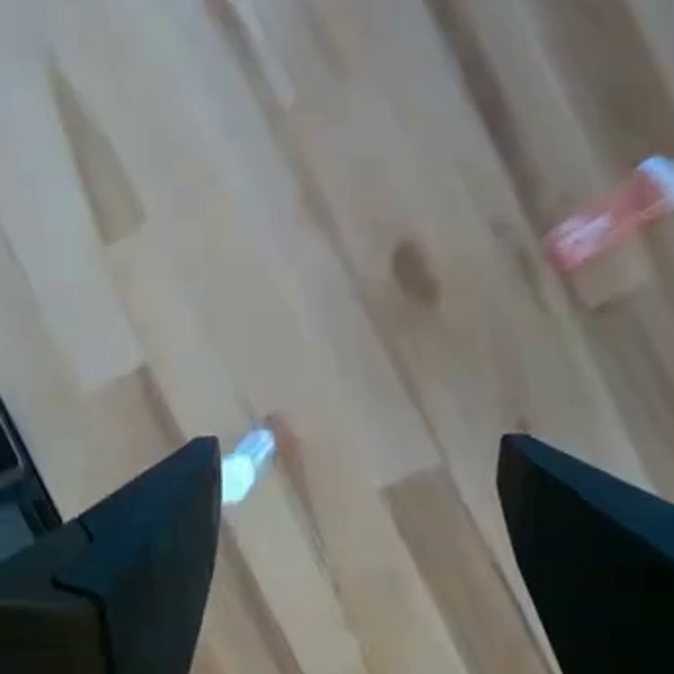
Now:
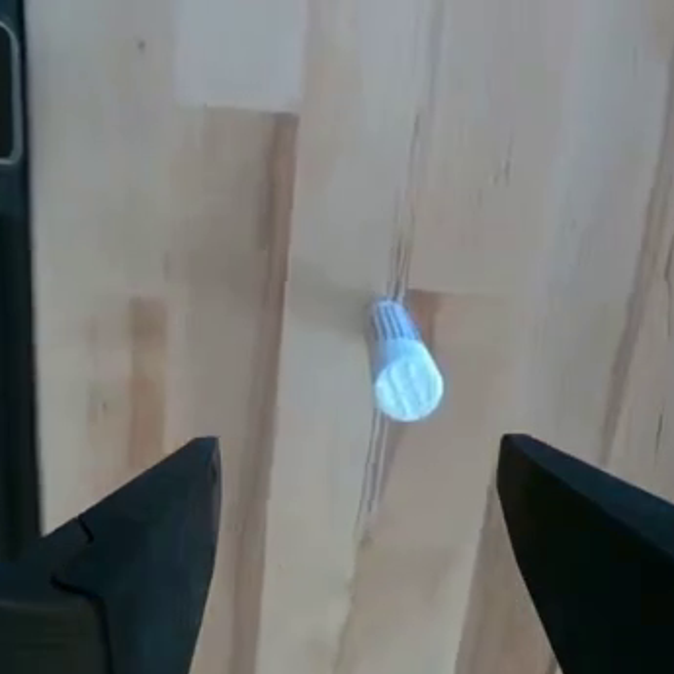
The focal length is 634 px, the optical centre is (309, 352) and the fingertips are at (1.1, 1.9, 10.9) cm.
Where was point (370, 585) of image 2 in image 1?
[360, 616]
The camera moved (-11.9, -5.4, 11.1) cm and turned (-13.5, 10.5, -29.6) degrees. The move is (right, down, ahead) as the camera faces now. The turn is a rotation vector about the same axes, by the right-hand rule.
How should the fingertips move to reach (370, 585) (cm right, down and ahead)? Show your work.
Same point in image 1: (360, 616)
Lens distortion: small
Corrected for the turn = (360, 616) rotated by (13.5, -10.5, 29.6) degrees = (154, 425)
Shift in x = 154 - 370 = -216 px
Pixels from centre = 154 - 309 = -155 px
Depth = (focal length × move right - pixels from centre × move ahead) / shift = (634 × (-11.9) - (-155) × 11.1) / (-216) = (-7544.6 - (-1720.5)) / (-216) = -5824.1 / (-216) = 27.0 cm
Right of the camera = (x - centre x) × depth / focal length = (370 - 309) × 27.0 / 634 = 2.6 cm
Down from the camera = (y - centre y) × depth / focal length = (585 - 352) × 27.0 / 634 = 9.9 cm
Offset = (right, down, depth) - fingertips = (2.6, 9.9, 27.0) - (1.1, 1.9, 10.9) = (1.5, 8.0, 16.1) cm
Between the fingers? no
